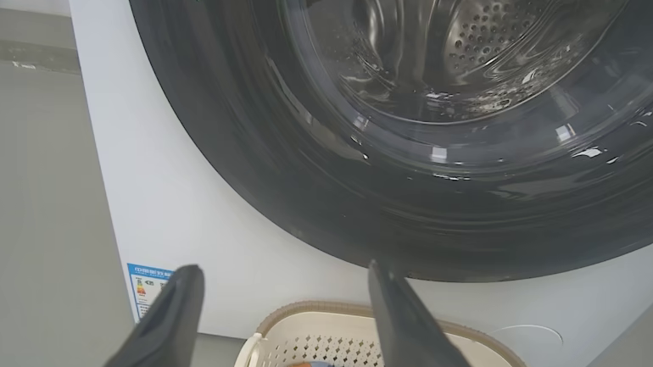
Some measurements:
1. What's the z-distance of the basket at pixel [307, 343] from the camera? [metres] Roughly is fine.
0.47 metres, roughly.
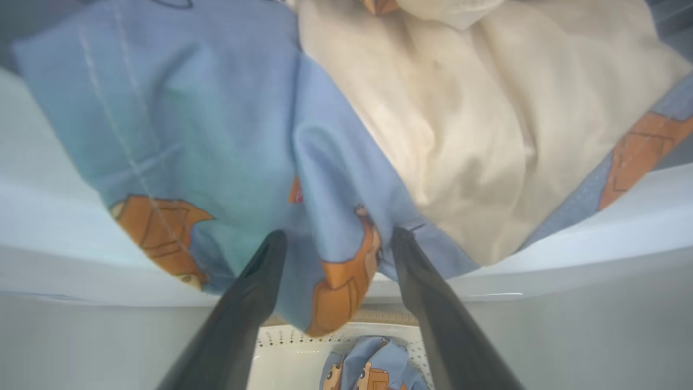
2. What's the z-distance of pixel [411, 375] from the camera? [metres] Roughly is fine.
0.28 metres, roughly.
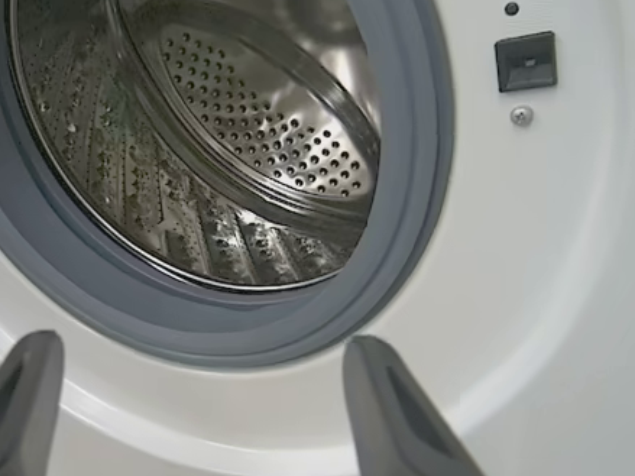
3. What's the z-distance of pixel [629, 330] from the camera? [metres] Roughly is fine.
0.33 metres, roughly.
